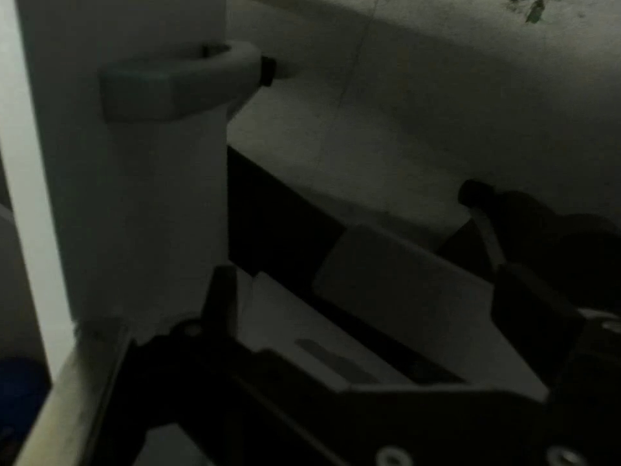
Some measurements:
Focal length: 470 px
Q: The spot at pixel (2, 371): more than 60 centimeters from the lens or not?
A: Nope.
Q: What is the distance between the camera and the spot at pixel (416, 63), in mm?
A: 833 millimeters.
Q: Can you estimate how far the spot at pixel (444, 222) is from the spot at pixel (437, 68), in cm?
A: 29 centimeters.
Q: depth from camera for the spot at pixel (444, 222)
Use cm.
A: 94 centimeters.
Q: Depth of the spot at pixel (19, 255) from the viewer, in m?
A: 0.31 meters.
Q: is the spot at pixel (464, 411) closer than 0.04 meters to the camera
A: Nope.
